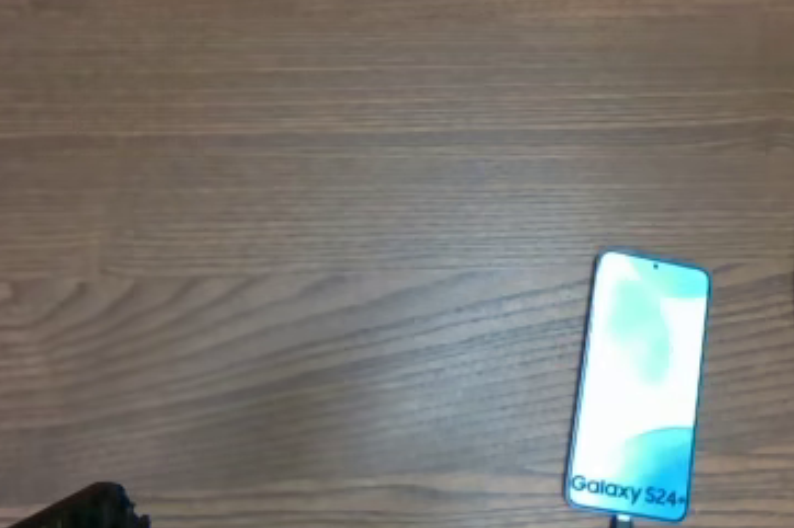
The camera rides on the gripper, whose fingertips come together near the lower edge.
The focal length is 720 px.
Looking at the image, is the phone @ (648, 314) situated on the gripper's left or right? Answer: right
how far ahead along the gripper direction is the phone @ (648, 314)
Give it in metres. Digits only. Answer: 0.318
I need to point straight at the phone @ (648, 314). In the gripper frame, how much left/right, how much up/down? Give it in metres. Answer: right 0.101 / down 0.147
